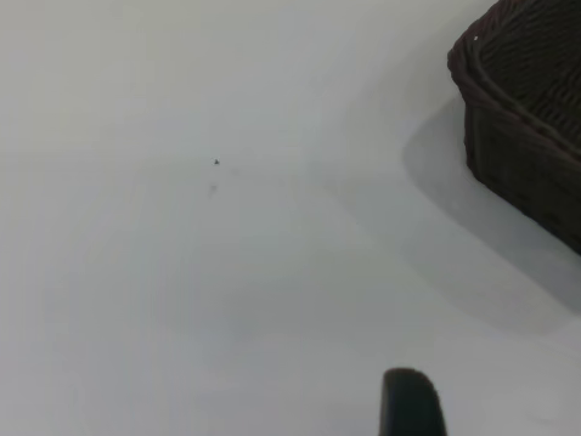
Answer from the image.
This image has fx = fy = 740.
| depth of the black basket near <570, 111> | 51 centimeters |
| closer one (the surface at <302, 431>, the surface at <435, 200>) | the surface at <302, 431> |
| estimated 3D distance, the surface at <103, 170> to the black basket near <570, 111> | 32 centimeters |
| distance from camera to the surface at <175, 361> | 44 centimeters |
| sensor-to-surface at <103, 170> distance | 51 centimeters |
